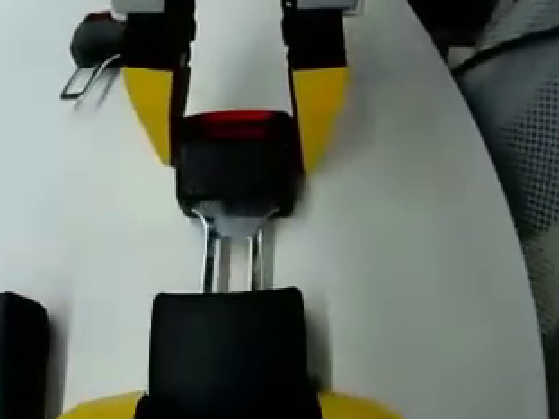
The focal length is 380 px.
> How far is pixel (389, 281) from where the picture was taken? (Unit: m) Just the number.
0.143
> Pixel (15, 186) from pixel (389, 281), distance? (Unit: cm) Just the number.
19.0
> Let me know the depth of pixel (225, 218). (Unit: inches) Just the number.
5.9
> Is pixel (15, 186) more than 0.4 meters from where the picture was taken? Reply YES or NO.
NO
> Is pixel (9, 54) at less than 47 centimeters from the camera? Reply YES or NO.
YES
